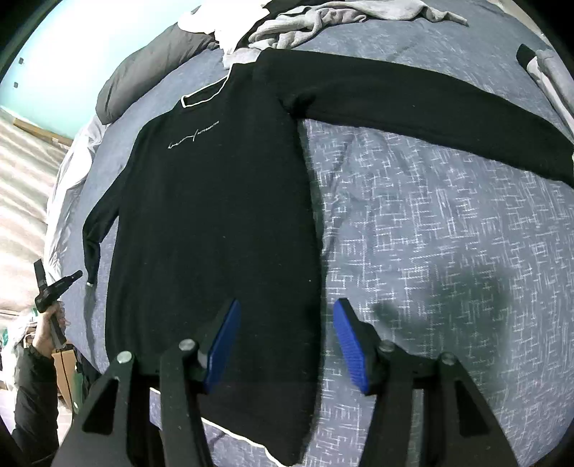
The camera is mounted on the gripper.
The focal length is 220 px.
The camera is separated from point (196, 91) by 391 mm.
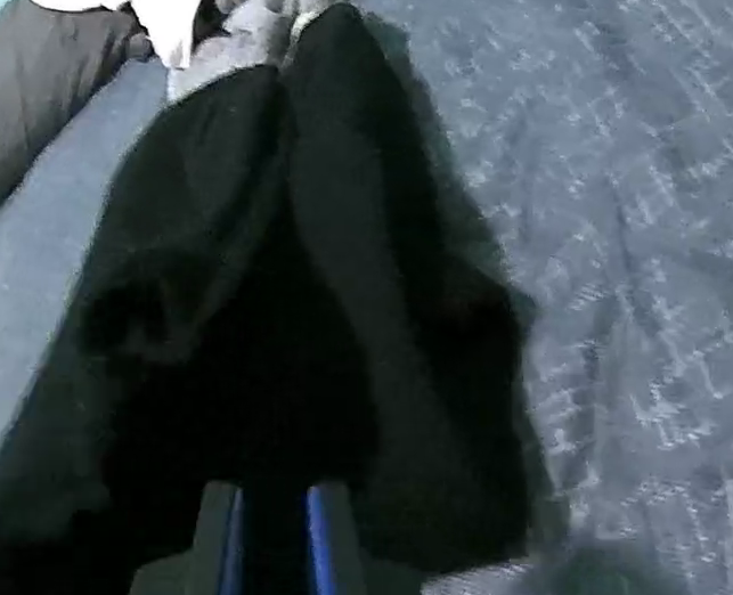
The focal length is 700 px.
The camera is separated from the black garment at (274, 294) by 199 mm.
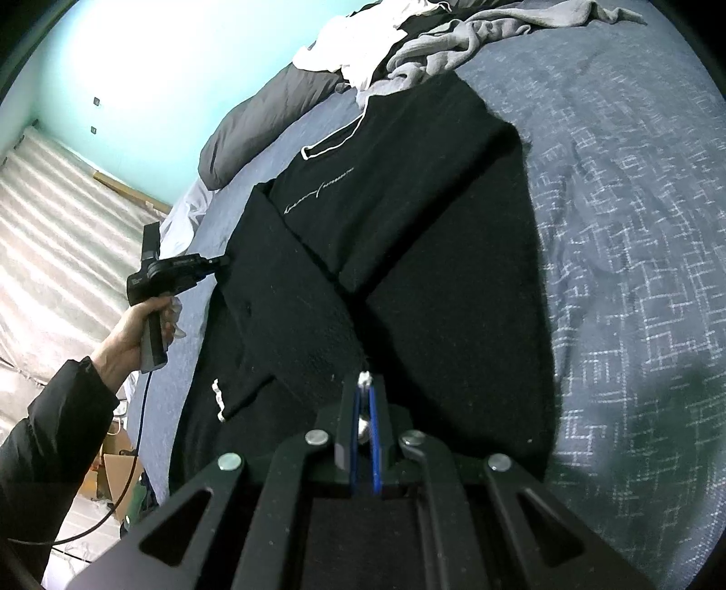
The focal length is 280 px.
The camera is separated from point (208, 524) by 41 mm.
